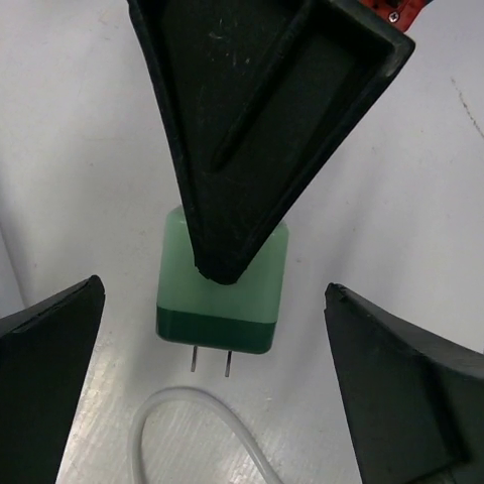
how far is the green plug at 202,313 away from the gripper tips
I need it in mm. Number only. 20
